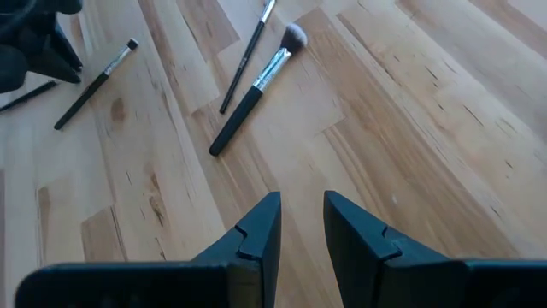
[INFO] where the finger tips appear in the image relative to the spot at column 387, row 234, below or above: above
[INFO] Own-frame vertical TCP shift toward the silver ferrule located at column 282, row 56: up
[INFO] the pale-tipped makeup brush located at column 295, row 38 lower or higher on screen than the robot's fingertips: higher
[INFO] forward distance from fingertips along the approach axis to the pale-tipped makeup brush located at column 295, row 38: 7 inches
